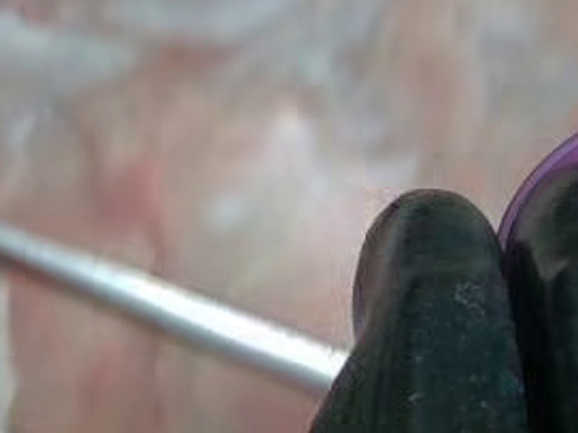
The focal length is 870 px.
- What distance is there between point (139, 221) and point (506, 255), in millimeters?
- approximately 178mm
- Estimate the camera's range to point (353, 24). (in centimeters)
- approximately 29.8cm
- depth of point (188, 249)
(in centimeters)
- approximately 25.0cm
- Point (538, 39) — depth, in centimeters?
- approximately 28.2cm
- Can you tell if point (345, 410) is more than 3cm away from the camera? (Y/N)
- Y
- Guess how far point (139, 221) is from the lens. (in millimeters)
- approximately 258mm
